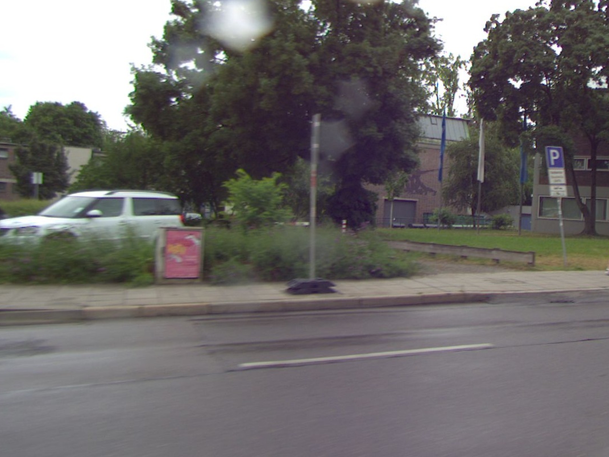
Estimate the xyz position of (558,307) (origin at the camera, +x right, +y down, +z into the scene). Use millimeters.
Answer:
(4347, 1313, 9089)

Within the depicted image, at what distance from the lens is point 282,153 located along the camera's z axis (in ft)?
87.3

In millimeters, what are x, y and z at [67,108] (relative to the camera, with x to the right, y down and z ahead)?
(-31299, -15551, 81829)

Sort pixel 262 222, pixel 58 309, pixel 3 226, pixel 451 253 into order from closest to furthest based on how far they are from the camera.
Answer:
pixel 58 309 → pixel 3 226 → pixel 262 222 → pixel 451 253

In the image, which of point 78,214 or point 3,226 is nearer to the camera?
point 3,226

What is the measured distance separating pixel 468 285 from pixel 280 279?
369 centimetres

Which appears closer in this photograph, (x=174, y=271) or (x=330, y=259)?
(x=174, y=271)

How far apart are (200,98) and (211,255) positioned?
13.2 m

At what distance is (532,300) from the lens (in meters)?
10.1

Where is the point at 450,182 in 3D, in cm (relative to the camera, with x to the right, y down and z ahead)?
(1223, -369, 4567)

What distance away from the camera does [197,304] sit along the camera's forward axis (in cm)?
908

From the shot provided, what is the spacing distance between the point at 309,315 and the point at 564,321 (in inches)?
159

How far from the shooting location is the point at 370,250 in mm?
12353

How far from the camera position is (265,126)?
25356mm

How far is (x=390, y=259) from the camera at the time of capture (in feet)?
40.2

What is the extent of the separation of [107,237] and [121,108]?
17.4 m

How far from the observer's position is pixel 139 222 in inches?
546

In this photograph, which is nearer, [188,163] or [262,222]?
[262,222]

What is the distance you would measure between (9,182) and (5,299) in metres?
59.3

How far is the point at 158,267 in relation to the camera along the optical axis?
36.4 feet

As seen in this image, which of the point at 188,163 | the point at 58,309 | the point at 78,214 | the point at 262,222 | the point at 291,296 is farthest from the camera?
the point at 188,163

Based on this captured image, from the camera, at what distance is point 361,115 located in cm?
2080

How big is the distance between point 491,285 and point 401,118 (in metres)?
11.5
